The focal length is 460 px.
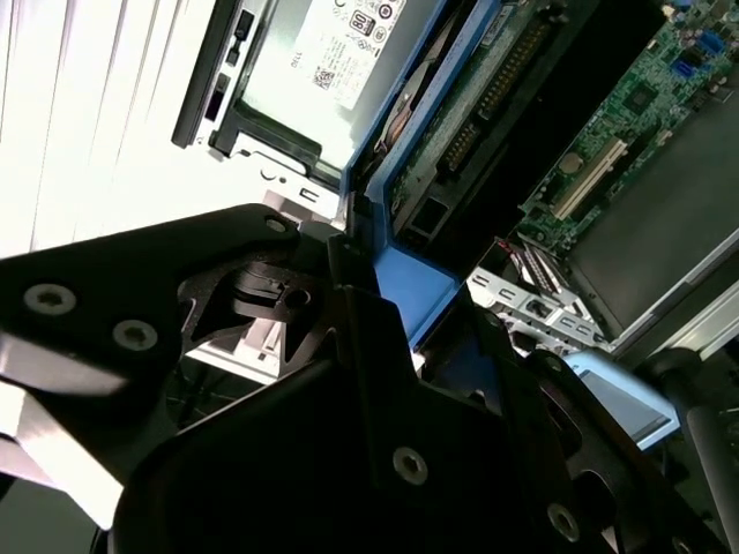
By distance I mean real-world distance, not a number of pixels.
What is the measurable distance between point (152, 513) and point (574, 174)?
0.443 metres

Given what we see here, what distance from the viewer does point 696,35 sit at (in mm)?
357

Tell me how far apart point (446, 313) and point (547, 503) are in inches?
2.66

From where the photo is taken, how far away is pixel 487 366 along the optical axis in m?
0.105

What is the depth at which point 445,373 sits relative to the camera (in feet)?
0.404

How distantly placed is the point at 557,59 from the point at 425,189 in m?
0.045

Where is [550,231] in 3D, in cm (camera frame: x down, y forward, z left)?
(-4.3, 45.4, -18.2)

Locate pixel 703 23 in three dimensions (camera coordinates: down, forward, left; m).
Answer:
(-0.197, 0.354, -0.263)

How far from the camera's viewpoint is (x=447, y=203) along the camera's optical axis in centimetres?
12.6

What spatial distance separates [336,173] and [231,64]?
0.083 m

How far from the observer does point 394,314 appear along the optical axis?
97mm

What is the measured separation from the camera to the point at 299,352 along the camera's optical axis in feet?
0.350

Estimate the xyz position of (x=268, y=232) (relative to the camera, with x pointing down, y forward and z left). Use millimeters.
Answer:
(-10, 106, 23)

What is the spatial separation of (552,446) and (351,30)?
0.226 metres

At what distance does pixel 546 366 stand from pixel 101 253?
10.6cm

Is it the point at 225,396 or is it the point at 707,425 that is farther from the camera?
the point at 225,396

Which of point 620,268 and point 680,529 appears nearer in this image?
point 680,529

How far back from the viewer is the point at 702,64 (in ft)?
1.213

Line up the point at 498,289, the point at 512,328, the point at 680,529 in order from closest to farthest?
the point at 680,529
the point at 498,289
the point at 512,328

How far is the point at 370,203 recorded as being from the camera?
156 mm

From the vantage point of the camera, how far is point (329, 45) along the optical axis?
24.2 centimetres

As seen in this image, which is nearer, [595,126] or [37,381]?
[37,381]

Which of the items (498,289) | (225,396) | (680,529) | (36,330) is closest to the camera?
(36,330)
